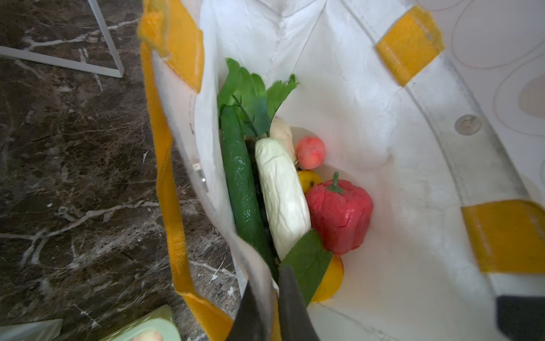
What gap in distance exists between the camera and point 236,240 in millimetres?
88

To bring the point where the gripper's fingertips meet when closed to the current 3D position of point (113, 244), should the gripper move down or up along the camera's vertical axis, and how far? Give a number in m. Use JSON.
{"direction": "down", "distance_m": 0.027}

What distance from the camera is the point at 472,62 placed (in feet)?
0.995

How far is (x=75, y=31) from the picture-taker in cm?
27.5

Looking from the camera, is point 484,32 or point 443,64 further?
point 484,32

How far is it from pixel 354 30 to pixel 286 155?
115 mm

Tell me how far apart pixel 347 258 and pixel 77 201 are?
318 mm

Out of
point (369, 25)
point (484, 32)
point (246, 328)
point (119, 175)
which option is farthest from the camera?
point (484, 32)

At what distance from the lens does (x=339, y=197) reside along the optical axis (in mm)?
198

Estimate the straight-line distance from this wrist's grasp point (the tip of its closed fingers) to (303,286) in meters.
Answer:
0.104

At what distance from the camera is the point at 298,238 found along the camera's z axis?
0.608 ft

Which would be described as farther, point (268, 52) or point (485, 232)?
point (268, 52)

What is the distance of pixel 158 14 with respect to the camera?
0.089 metres

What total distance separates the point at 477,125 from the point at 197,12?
0.651ft

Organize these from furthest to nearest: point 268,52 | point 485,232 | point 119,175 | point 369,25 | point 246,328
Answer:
point 119,175 > point 268,52 > point 369,25 > point 485,232 > point 246,328

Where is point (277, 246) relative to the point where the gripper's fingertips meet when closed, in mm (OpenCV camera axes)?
(8, 19, 93)

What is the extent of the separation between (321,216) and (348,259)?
0.067 metres

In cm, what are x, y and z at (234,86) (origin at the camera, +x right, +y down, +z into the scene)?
(-3.5, -7.8, 18.8)

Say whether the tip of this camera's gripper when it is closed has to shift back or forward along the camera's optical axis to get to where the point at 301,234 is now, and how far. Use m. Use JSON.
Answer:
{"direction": "forward", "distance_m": 0.092}

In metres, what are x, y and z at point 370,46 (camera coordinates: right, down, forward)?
(0.084, -0.098, 0.160)

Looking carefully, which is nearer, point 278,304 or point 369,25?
point 278,304

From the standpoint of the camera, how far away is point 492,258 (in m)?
0.121

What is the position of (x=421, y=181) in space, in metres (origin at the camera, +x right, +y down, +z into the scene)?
(0.128, 0.008, 0.160)

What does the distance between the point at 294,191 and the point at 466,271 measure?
5.30 inches

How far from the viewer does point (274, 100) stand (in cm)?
22.2

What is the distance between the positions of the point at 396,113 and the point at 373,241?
122 mm

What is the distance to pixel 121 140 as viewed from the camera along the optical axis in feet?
0.823
